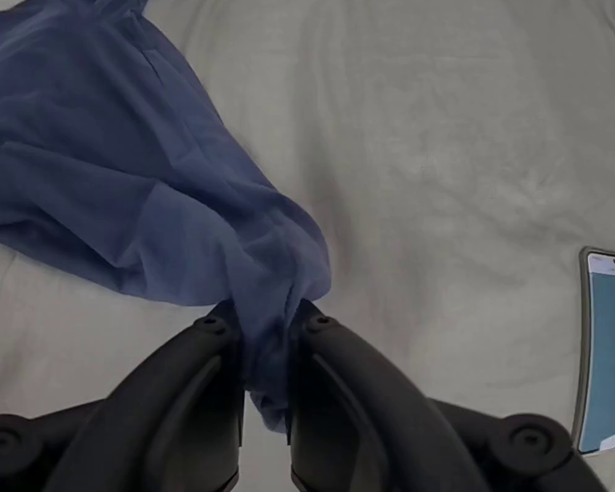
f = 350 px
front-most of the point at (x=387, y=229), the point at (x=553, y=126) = the point at (x=387, y=229)
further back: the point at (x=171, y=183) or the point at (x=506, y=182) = the point at (x=506, y=182)
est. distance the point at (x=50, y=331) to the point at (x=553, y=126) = 45 cm
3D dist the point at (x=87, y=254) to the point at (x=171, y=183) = 8 cm
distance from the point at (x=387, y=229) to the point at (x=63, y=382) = 23 cm
